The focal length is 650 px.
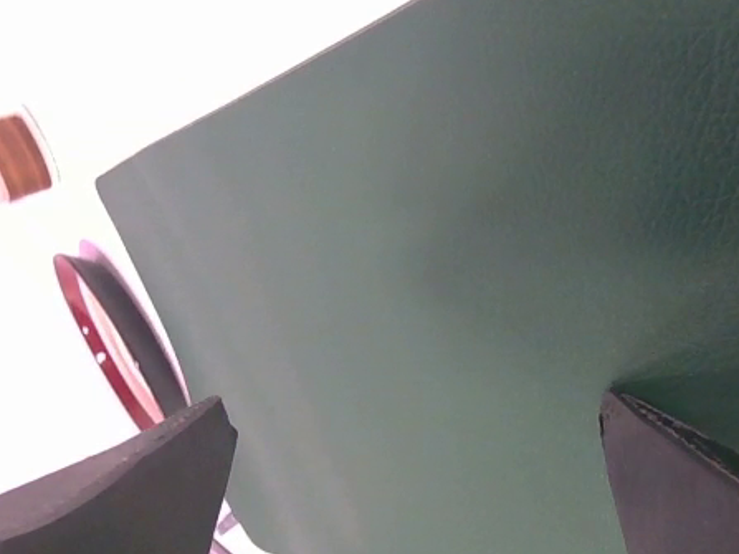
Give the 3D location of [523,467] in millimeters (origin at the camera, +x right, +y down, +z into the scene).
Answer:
(45, 55, 181)

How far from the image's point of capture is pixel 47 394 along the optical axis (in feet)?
2.563

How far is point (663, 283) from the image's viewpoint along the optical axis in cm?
11.8

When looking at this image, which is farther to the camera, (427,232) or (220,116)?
(220,116)

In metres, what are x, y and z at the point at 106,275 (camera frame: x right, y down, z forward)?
(-0.201, 0.000, 0.515)

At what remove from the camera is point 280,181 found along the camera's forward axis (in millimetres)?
229

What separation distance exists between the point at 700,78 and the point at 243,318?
0.254 m

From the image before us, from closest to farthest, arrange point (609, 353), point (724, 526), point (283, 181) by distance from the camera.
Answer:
1. point (724, 526)
2. point (609, 353)
3. point (283, 181)

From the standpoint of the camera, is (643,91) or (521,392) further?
(521,392)

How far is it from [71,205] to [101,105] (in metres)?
0.208

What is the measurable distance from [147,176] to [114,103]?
37mm

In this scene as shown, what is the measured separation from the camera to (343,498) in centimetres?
32.0

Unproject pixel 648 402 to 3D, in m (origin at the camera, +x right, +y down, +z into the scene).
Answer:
(0.060, 0.027, 0.133)

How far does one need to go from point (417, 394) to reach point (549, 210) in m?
0.100

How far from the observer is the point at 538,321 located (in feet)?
0.500

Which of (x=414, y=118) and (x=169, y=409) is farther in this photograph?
(x=169, y=409)

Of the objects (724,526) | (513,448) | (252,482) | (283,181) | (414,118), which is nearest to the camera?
(724,526)

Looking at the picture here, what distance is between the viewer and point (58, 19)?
0.349m

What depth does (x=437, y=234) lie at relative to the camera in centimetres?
17.1

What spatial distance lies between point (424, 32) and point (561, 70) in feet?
0.124

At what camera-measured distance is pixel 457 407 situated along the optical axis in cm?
19.9

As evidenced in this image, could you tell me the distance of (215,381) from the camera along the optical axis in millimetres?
416

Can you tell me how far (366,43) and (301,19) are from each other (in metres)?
0.027
